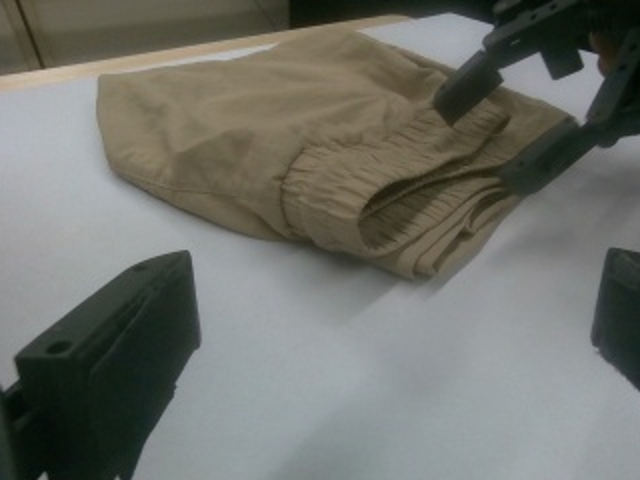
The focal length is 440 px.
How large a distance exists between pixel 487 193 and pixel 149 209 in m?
0.185

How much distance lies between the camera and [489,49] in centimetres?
23.0

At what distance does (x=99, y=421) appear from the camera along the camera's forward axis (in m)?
0.064

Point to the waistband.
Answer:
[397,189]

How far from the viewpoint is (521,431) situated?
14.7cm

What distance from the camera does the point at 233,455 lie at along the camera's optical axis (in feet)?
0.464

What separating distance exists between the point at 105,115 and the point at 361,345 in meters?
0.219

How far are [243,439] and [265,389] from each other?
1.9cm

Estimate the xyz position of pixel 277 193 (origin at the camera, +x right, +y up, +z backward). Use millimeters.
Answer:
(-19, 21, -200)

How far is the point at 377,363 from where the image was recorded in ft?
0.552

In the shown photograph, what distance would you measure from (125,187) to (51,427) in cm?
21.8

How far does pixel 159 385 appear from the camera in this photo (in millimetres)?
80

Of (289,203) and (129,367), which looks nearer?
(129,367)

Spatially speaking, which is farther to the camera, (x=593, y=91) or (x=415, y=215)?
(x=593, y=91)

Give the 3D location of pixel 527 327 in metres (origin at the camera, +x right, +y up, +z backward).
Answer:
(0.090, -0.038, -0.182)

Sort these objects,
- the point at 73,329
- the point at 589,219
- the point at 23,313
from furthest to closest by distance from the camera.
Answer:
the point at 589,219 > the point at 23,313 > the point at 73,329

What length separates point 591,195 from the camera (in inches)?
10.41

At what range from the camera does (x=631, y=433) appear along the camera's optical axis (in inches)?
5.77
